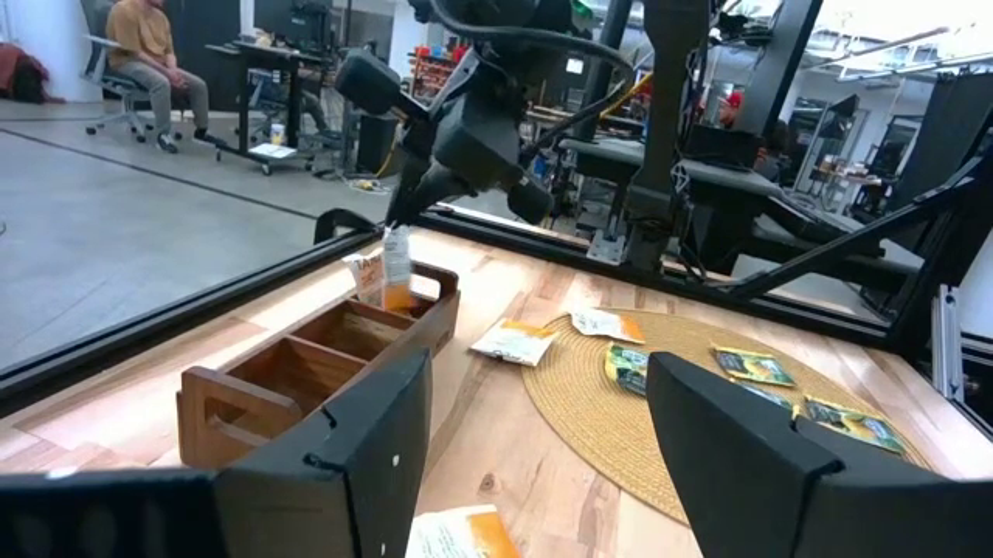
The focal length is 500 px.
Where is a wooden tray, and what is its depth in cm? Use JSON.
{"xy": [242, 402], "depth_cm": 28.6}
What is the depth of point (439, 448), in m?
0.389
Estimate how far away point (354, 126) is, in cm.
410.6
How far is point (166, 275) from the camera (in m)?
2.215
